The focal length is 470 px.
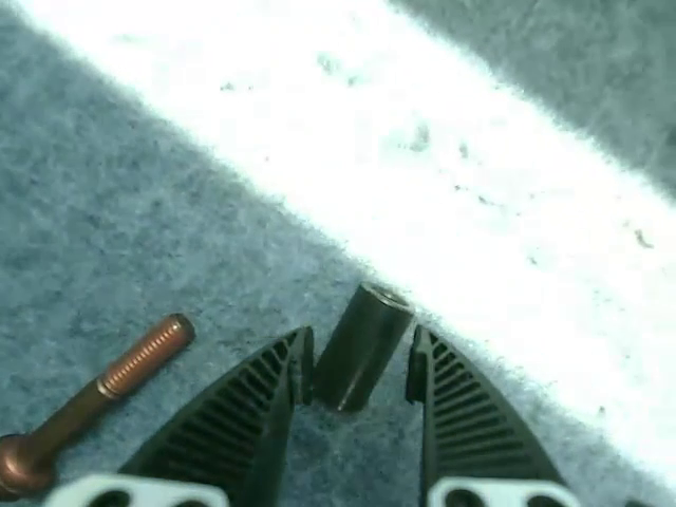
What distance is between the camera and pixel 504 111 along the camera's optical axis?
0.137m

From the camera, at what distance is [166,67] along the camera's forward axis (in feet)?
0.449

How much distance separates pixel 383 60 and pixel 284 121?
0.109 feet

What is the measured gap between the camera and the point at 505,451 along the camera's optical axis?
3.35 inches

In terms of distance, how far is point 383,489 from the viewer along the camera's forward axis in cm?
15.3

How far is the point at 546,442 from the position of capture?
15.0 cm

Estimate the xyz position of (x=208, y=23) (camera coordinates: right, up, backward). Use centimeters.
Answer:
(-4.0, 6.5, -13.5)

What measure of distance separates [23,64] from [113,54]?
27mm

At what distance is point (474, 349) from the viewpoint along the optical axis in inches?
5.75

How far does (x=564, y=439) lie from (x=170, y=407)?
0.407 ft

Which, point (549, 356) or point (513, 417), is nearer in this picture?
point (513, 417)

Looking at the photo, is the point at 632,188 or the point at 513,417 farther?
the point at 632,188

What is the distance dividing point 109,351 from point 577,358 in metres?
0.144

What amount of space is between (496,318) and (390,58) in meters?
0.083

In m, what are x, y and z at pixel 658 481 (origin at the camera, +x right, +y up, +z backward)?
(0.098, -0.072, -0.151)

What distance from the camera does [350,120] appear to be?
0.138 meters

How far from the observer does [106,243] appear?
0.144 meters

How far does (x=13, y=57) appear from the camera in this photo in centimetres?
13.7

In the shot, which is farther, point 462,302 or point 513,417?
point 462,302

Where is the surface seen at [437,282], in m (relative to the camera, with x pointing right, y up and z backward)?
(0.026, -0.009, -0.144)
